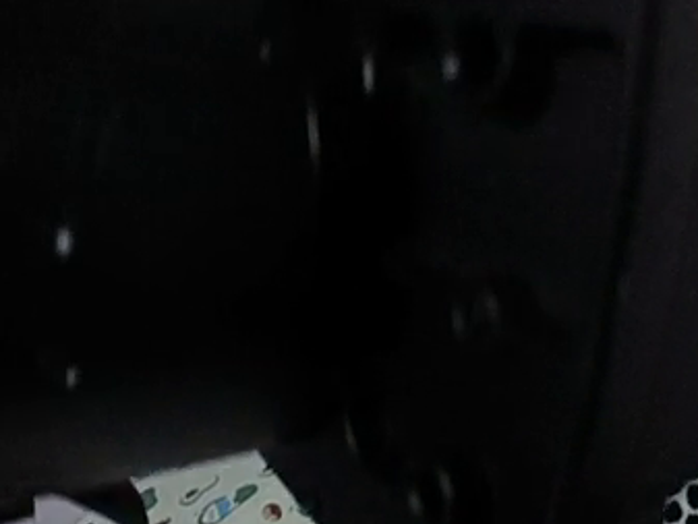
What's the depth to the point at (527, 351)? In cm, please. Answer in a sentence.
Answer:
Measured from the camera, the point at (527, 351) is 4.2 cm away.
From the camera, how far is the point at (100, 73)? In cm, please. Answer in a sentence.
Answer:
The z-distance from the camera to the point at (100, 73) is 4.3 cm.
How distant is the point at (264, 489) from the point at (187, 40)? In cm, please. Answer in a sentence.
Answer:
Taking depth into account, the point at (187, 40) and the point at (264, 489) are 53.7 cm apart.
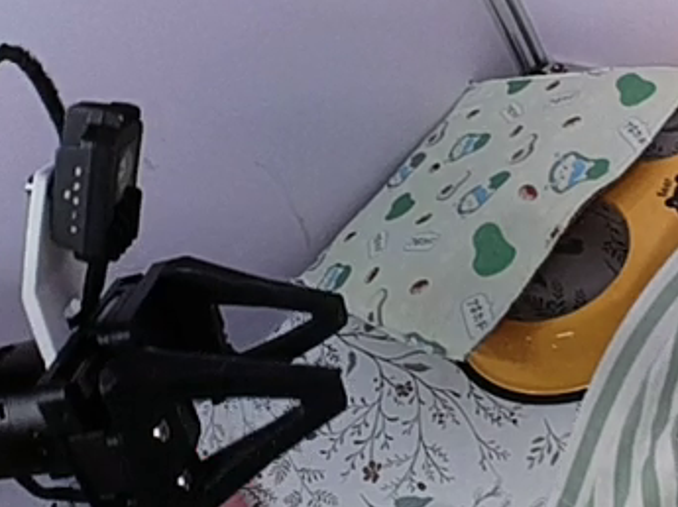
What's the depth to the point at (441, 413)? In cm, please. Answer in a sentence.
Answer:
Measured from the camera, the point at (441, 413) is 50.9 cm away.
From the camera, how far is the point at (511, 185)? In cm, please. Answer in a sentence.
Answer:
The z-distance from the camera to the point at (511, 185) is 54.9 cm.
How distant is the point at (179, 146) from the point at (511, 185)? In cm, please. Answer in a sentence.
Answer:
Taking depth into account, the point at (511, 185) and the point at (179, 146) are 33.6 cm apart.
